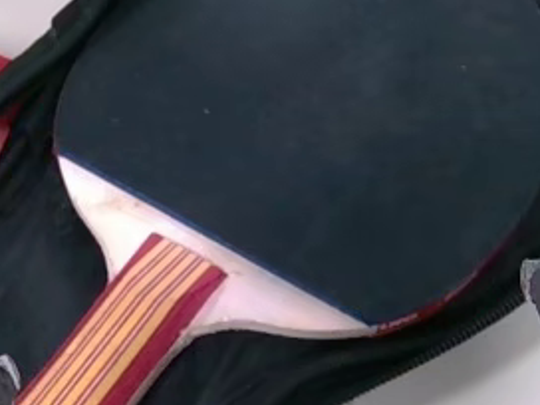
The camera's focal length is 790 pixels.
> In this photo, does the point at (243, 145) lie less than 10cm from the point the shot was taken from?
Nope
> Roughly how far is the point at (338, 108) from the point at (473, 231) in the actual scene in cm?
5.7cm
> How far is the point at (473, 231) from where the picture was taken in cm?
22.4cm
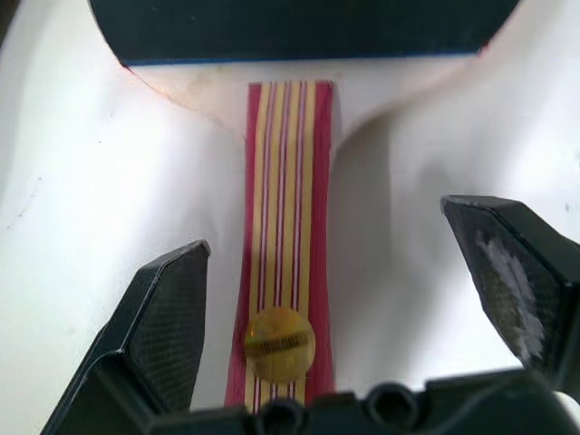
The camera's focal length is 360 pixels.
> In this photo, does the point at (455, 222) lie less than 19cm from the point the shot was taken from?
Yep
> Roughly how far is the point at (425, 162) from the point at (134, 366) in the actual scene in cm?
10.0cm
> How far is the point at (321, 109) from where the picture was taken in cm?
10.9cm
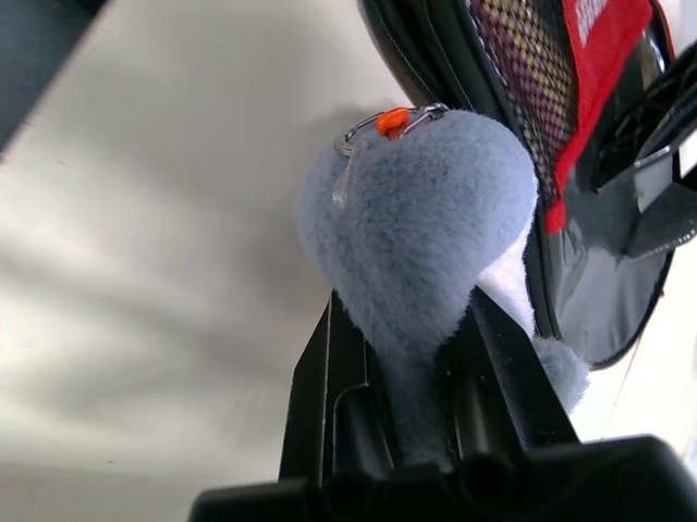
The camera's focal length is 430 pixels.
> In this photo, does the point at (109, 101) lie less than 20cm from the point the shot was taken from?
Yep
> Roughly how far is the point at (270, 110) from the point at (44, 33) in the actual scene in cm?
4.4cm
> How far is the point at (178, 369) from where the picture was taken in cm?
10.2cm
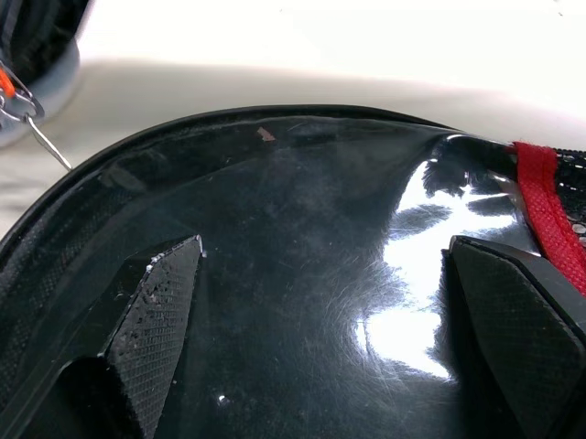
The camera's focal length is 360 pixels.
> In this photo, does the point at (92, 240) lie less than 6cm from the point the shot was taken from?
Nope
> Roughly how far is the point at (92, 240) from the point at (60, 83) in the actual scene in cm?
9.3cm
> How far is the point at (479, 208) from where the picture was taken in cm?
10.9cm
